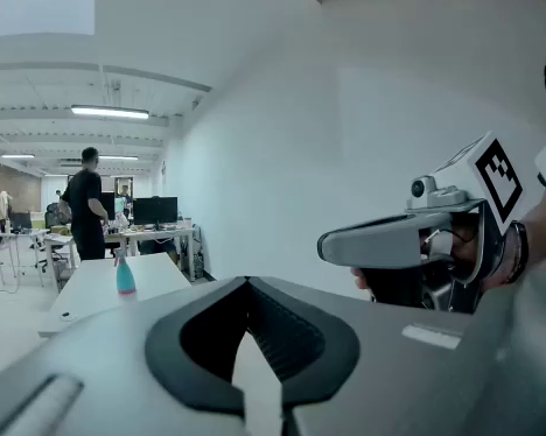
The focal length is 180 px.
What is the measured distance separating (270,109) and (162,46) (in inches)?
43.58

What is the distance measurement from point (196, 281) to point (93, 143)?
471.0 cm

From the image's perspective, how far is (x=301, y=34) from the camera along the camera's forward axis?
0.869 meters

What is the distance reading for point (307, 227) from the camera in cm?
110.9

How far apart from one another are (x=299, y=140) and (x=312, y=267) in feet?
2.670

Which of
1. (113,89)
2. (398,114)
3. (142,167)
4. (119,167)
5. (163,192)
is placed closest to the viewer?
(398,114)

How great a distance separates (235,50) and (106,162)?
519.7 centimetres

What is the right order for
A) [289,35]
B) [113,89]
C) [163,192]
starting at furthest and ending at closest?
[163,192]
[113,89]
[289,35]

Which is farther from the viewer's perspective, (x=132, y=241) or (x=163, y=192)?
(x=163, y=192)

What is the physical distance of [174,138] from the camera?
2.834 m

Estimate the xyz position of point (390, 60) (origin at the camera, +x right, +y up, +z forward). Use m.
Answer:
(0.617, 0.740, 0.591)

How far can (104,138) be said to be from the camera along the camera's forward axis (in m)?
2.917

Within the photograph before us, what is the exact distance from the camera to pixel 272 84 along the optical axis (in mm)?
1149

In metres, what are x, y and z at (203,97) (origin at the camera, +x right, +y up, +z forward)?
(-0.977, 1.750, 2.050)

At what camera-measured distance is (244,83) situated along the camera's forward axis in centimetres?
137.7

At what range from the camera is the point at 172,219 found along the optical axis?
2.166 m

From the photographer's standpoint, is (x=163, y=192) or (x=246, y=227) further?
(x=163, y=192)

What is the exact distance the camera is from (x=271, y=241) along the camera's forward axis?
4.451 feet

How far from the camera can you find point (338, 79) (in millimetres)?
805

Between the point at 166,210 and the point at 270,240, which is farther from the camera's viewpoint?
the point at 166,210

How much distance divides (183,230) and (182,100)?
2.206 m

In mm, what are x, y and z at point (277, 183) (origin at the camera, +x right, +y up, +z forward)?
(32, 248, 1256)

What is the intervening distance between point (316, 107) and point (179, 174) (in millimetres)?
2931
